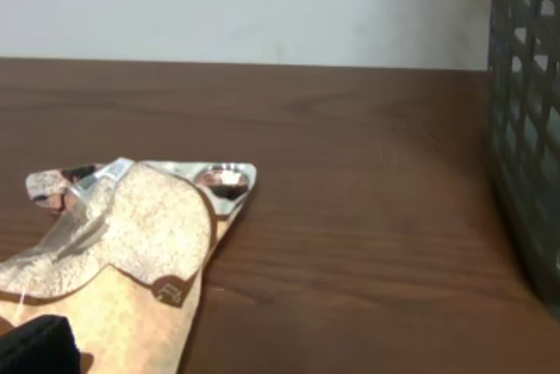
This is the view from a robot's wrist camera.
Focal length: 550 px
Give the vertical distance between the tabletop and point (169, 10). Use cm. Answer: roughly 5.9cm
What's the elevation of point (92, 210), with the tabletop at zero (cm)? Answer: roughly 3.7cm
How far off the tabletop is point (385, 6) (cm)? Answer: roughly 7.1cm
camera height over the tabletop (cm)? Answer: roughly 24.9cm
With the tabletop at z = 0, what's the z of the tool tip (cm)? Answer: roughly 16.9cm
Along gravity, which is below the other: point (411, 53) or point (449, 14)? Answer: point (411, 53)
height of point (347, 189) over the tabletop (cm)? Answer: roughly 0.0cm
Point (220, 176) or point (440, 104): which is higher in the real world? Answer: point (220, 176)
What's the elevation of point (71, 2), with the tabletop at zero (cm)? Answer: roughly 6.6cm
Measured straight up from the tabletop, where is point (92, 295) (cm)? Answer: roughly 2.1cm
